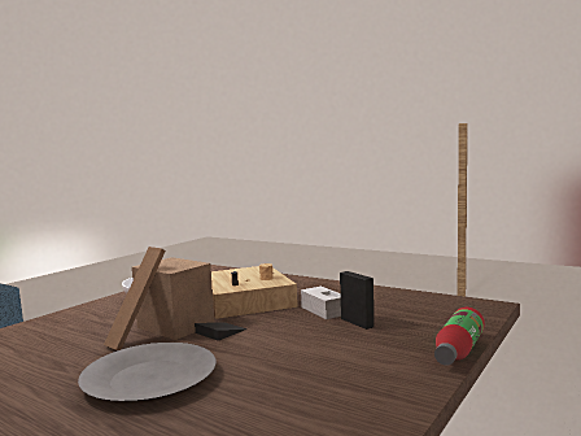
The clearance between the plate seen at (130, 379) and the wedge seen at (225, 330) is 2.7 inches.
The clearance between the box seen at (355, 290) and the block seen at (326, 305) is 0.6 inches.
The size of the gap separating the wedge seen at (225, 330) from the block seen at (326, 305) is 6.1 inches.
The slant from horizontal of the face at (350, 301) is 90°.
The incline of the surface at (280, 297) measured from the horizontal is 90°.
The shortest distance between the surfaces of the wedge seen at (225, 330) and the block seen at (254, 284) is 1.2 inches.
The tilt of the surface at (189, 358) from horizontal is 19°.
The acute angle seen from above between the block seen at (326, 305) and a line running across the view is 61°.
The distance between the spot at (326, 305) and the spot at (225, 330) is 8.4 inches.
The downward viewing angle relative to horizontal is 7°.
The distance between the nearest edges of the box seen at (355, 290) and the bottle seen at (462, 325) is 5.4 inches.
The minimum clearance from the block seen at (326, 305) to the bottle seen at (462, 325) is 8.5 inches.
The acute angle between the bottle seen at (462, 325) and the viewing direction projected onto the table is 31°.
